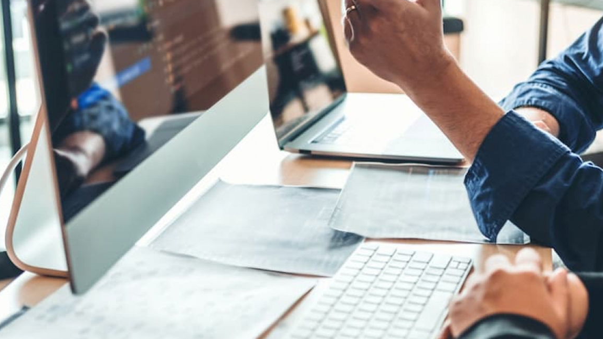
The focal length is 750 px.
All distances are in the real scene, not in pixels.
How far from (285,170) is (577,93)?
1.66 feet

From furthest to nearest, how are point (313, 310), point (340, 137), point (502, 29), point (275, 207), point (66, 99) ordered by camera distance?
point (502, 29)
point (340, 137)
point (275, 207)
point (313, 310)
point (66, 99)

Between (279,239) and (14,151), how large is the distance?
1.11 metres

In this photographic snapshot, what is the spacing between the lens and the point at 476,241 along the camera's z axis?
89 cm

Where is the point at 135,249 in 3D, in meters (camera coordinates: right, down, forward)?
(-0.20, 0.09, 0.90)

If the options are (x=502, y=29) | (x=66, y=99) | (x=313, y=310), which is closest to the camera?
(x=66, y=99)

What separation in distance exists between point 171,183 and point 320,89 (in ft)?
2.01

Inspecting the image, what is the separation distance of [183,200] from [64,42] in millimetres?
457

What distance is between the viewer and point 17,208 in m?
0.83

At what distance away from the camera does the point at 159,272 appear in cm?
84

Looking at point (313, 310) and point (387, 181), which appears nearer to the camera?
point (313, 310)

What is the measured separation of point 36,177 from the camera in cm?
85

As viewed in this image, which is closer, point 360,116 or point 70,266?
point 70,266

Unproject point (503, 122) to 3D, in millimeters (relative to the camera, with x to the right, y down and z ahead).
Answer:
(243, -57, 902)

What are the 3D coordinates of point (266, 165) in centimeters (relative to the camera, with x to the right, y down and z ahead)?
(-6, -1, 119)

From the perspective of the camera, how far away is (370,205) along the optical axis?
100cm

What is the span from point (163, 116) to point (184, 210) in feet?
0.81

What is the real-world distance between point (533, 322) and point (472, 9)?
2.95 metres

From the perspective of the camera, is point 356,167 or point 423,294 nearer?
point 423,294

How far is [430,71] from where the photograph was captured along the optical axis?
0.94 m

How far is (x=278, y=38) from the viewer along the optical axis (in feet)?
4.08

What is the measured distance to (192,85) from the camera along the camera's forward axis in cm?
85

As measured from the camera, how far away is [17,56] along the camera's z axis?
100 inches
